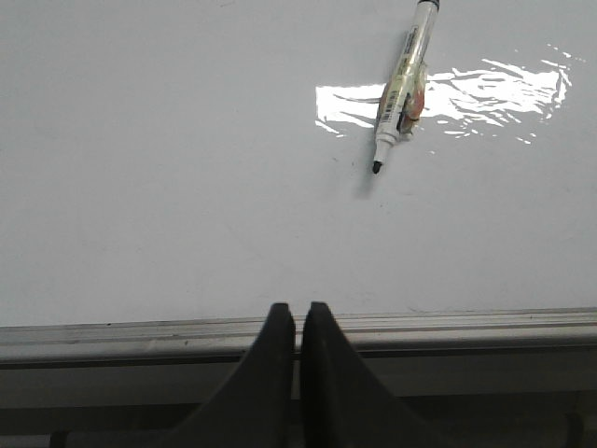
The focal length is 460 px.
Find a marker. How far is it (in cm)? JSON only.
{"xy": [403, 98], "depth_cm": 30.3}
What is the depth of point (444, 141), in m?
0.32
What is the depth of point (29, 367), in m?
0.28
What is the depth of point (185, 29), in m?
0.35
